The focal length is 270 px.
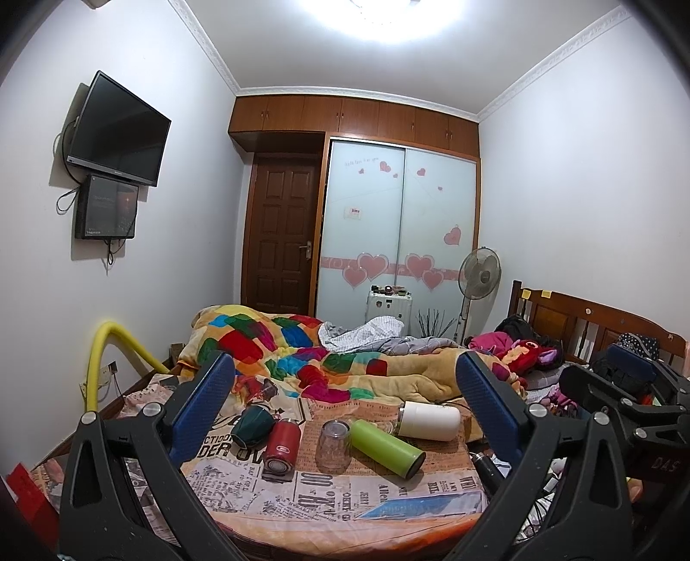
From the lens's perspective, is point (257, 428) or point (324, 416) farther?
point (324, 416)

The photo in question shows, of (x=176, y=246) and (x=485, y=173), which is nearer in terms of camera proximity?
(x=176, y=246)

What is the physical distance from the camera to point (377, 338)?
46.85 inches

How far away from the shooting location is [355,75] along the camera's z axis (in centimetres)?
184.0

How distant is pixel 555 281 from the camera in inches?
49.26

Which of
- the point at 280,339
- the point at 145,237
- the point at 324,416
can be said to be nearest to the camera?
the point at 324,416

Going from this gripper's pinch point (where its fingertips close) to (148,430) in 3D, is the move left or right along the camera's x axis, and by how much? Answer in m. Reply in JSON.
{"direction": "left", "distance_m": 0.060}

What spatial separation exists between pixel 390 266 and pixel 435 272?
43.1 centimetres

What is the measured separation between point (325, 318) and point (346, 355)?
1370mm

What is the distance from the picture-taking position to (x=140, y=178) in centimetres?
103.0

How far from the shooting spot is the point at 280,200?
2.89 meters

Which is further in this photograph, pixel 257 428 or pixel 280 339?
pixel 280 339

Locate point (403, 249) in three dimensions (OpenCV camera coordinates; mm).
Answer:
(533, -264, 2369)

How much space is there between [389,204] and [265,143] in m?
1.51

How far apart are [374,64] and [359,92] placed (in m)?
0.49

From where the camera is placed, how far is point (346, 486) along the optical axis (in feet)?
1.21

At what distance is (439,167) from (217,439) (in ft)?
8.51

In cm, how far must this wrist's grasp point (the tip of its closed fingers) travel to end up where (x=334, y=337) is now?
116.9

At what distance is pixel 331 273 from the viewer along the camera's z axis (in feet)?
7.85

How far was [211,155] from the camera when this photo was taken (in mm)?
1949

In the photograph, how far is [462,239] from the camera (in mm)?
2359

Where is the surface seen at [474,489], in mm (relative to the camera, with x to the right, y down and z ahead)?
(243, 395, 335)

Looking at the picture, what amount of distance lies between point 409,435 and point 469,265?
5.419ft

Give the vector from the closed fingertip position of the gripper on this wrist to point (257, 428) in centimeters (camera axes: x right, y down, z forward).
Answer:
(-17.3, 26.1, 31.2)

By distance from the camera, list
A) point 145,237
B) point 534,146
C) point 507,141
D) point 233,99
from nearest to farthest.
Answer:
point 145,237 < point 534,146 < point 507,141 < point 233,99

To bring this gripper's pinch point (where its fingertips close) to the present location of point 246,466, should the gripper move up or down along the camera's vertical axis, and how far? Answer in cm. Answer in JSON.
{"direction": "down", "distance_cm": 32.2}

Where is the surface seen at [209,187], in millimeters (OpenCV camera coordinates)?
(-1211, -819, 2054)
